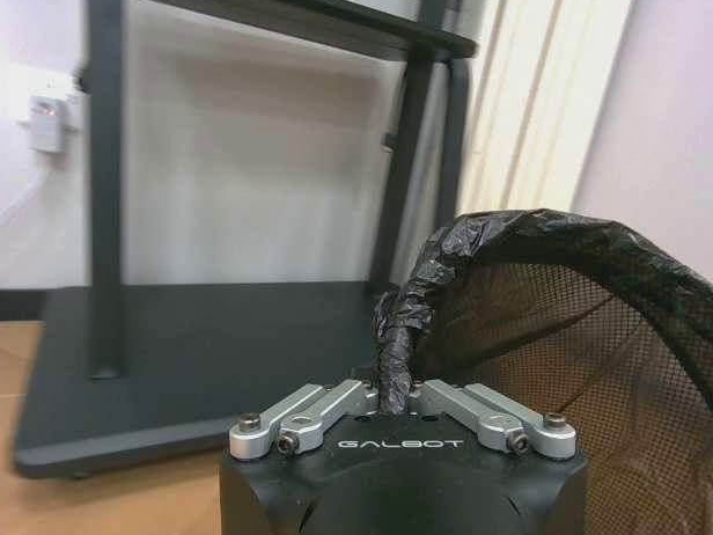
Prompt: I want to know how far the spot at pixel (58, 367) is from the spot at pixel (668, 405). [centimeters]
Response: 66.3 centimeters

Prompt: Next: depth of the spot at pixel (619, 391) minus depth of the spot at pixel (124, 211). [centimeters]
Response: -30.6 centimeters

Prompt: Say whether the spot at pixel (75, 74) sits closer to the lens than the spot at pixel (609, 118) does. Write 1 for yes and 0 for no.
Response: 1

